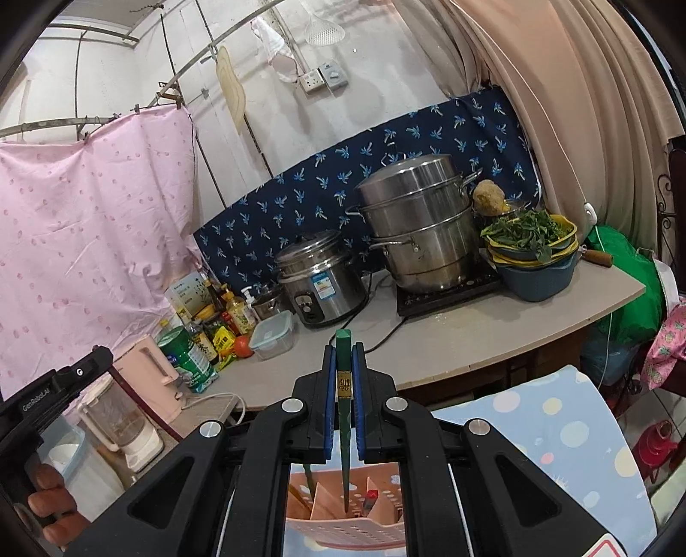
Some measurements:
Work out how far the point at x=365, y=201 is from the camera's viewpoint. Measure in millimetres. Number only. 634
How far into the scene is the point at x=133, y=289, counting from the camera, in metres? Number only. 0.764
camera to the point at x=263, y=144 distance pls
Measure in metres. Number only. 0.998
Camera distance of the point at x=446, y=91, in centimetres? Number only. 78.8
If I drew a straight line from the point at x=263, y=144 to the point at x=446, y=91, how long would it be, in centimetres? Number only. 80.3
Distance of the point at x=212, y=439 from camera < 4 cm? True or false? False.
